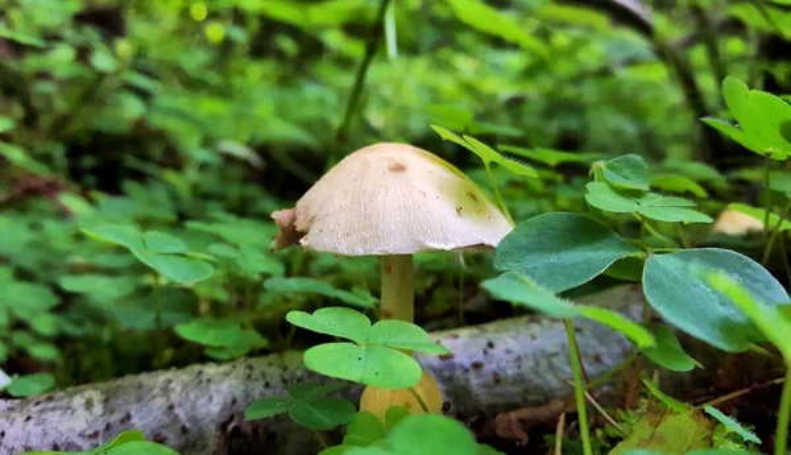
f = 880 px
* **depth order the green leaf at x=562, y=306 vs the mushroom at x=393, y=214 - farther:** mushroom
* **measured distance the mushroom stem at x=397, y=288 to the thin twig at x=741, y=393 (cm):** 7
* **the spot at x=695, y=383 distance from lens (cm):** 19
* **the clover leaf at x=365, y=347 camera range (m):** 0.15
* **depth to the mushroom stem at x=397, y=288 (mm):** 184
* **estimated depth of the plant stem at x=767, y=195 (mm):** 170
